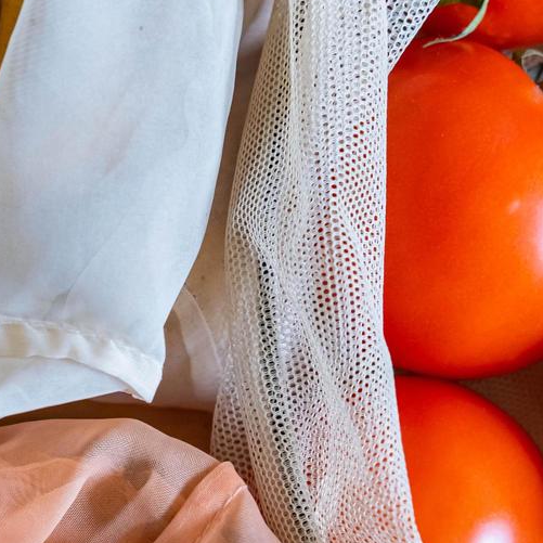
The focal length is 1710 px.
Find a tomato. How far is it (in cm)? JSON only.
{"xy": [494, 217], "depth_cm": 33.9}
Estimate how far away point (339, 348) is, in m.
0.340
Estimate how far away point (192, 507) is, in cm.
33.4
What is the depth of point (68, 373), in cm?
31.7
